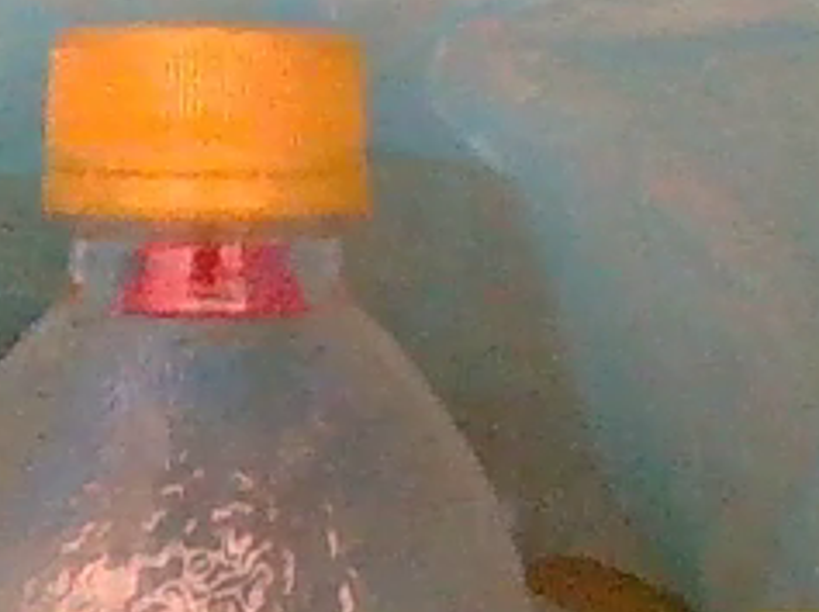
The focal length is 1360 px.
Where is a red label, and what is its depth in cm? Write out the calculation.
Position in the image: (181, 278)
Edge pixels: (129, 280), (295, 280)
Apparent span = 295 - 129 = 166 px
Physical span ≈ 1.5 cm
Distance from the camera = focal length × physical span / apparent span = 1360 × 1.5 / 166 = 12.3 cm
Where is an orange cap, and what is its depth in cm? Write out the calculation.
Position in the image: (181, 122)
Edge pixels: (46, 122), (364, 122)
Apparent span = 364 - 46 = 318 px
Physical span ≈ 2.9 cm
Distance from the camera = focal length × physical span / apparent span = 1360 × 2.9 / 318 = 12.4 cm
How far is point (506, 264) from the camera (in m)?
0.208
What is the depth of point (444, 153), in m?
0.194
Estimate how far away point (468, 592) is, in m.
0.123
